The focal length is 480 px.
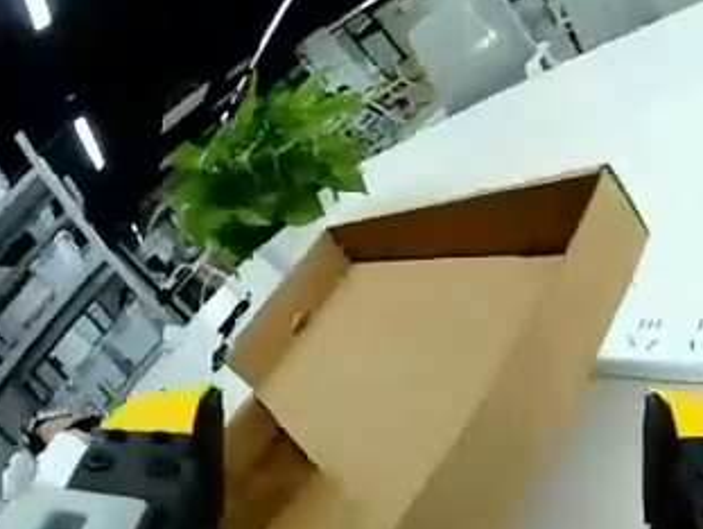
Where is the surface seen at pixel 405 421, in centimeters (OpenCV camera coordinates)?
(2.5, 8.0, 23.2)

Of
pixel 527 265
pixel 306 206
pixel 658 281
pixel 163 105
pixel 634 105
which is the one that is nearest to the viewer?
pixel 527 265

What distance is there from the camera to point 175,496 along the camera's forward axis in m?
0.072

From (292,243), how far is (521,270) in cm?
52.3

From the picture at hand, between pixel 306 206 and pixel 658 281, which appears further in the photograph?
pixel 306 206

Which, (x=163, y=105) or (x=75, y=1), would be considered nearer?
(x=75, y=1)

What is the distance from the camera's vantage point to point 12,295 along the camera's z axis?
2738 mm

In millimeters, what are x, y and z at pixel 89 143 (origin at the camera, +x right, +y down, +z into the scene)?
(-2508, -1015, 3913)

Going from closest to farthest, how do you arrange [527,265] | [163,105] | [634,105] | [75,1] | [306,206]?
[527,265] → [634,105] → [306,206] → [75,1] → [163,105]

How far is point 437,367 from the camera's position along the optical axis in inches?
9.30

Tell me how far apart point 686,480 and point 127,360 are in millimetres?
2662

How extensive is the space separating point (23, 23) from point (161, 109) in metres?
2.400

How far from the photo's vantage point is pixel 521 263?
0.236 meters

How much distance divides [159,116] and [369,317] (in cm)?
505.8

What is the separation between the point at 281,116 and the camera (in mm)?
629

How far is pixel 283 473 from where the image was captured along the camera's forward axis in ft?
1.077

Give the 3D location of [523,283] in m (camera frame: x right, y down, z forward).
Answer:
(0.084, 0.011, 0.224)

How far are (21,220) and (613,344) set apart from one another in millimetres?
3154

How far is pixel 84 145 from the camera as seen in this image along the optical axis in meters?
3.881

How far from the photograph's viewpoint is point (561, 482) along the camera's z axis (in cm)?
21.9

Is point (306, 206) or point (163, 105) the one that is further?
point (163, 105)

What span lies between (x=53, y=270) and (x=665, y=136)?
9.029ft

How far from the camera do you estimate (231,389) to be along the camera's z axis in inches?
30.18
